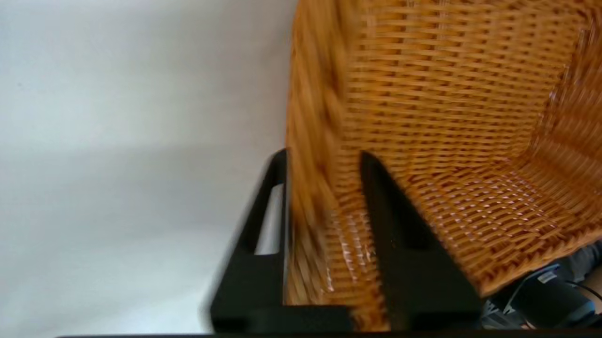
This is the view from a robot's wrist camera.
Compared with the spot at pixel column 436, row 70, is the spot at pixel column 56, row 39 closer to the camera? Yes or no?
yes
The spot at pixel column 97, row 163 is how far from the spot at pixel column 56, row 39 in mm? Reply in plain English.
Measured point to point, the spot at pixel column 56, row 39 and the spot at pixel column 97, row 163 are 55 mm apart.
Any idea how far the spot at pixel column 262, row 18 is from the spot at pixel column 436, row 70 in mm? Reply in plain English.
In the real scene, the spot at pixel column 262, row 18 and the spot at pixel column 436, row 70 are separated by 95 mm, point to point.
What's the distance from my viewpoint to the spot at pixel column 360, row 76 in mm? Reply in plain English.
Looking through the camera, the spot at pixel column 360, row 76 is about 161 mm away.
Tell me which of the spot at pixel column 208, row 160 and the spot at pixel column 262, row 18 is more distant from the lens. Reply in plain English.
Measured from the camera, the farther of the spot at pixel column 208, row 160 and the spot at pixel column 262, row 18 is the spot at pixel column 208, row 160.
depth from camera for the spot at pixel column 28, row 203
In mm, please. Reply in plain English.
In this image, the depth of the spot at pixel column 28, row 203 is roughly 142 mm.
I want to know how far the spot at pixel column 208, row 160 is from the spot at pixel column 28, row 203. In mm, please. Reply in plain English.
The vector from the spot at pixel column 208, row 160 to the spot at pixel column 28, row 203 has a length of 84 mm.
